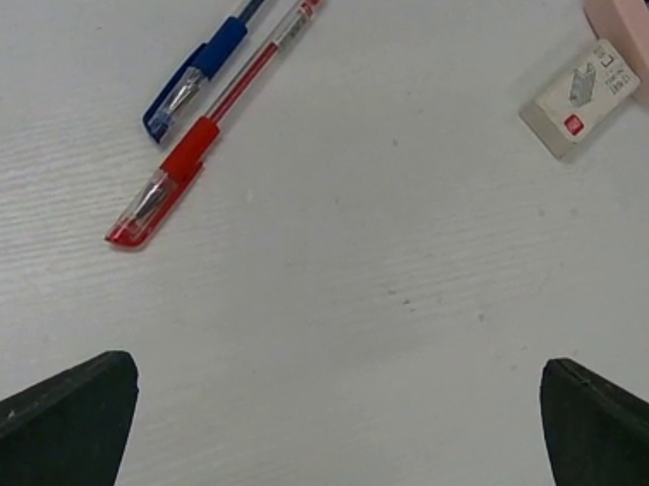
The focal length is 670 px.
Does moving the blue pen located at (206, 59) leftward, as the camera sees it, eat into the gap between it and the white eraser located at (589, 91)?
no
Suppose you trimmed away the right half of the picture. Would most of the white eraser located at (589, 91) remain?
no
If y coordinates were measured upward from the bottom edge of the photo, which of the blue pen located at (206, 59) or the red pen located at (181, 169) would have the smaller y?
the red pen
